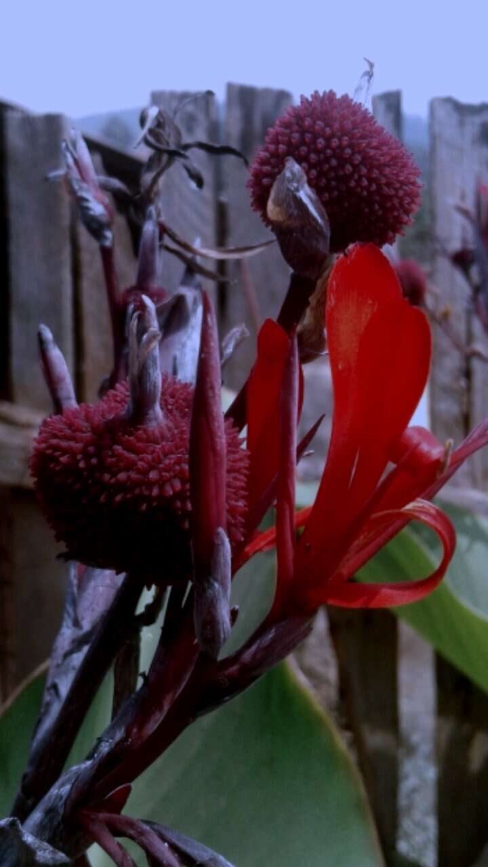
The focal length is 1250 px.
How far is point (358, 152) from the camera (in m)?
0.209
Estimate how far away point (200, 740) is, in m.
0.323
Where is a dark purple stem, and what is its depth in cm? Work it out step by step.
Position in the image: (76, 700)
Edges: (19, 818), (137, 581)
Apparent span = sqrt((137 - 19)^2 + (818 - 581)^2) = 265 px
Real span ≈ 4.6 cm
Depth = focal length * real span / apparent span = 1250 * 4.6 / 265 = 21.7 cm
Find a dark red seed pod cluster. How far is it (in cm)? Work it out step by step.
Position in the image: (129, 483)
Edges: (34, 446), (243, 531)
Apparent span = sqrt((243 - 34)^2 + (531 - 446)^2) = 226 px
Real span ≈ 3.5 cm
Depth = focal length * real span / apparent span = 1250 * 3.5 / 226 = 19.4 cm
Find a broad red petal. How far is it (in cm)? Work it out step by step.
Position in the image: (364, 395)
Edges: (333, 569), (388, 260)
Apparent span = sqrt((388 - 333)^2 + (569 - 260)^2) = 314 px
Real span ≈ 4.9 cm
Depth = focal length * real span / apparent span = 1250 * 4.9 / 314 = 19.5 cm
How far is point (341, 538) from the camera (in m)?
0.203
